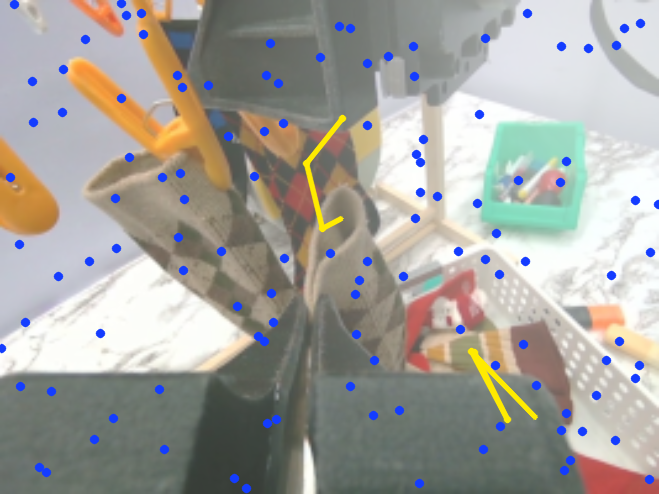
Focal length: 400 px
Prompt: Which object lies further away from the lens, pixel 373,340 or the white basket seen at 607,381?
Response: white basket seen at 607,381

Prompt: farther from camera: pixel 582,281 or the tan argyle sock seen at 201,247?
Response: pixel 582,281

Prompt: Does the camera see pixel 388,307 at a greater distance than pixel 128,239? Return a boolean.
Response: False

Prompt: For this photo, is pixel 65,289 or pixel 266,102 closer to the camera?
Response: pixel 266,102

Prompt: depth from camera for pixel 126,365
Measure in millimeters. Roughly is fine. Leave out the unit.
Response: 548

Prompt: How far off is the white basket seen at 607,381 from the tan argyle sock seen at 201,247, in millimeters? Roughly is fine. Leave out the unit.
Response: 367

